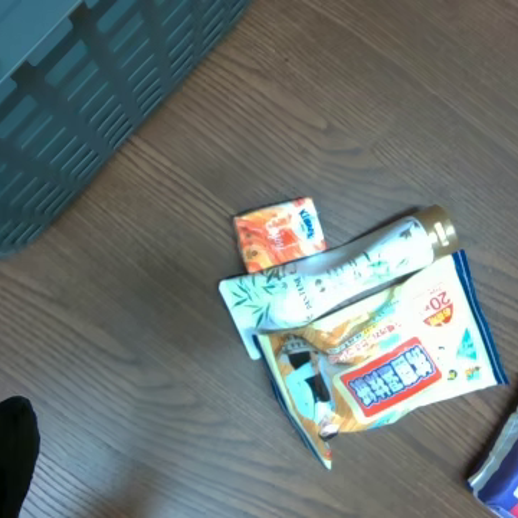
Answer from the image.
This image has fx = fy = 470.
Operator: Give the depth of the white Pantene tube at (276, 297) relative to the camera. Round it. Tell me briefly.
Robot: Roughly 41cm.
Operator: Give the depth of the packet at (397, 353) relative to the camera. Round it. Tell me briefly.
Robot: Roughly 42cm.
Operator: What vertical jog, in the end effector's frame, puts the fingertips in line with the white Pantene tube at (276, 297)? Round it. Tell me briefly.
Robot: Move 14cm down.
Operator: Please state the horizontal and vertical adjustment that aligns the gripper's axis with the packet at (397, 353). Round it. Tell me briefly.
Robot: You'd move 11cm to the right and 19cm down.
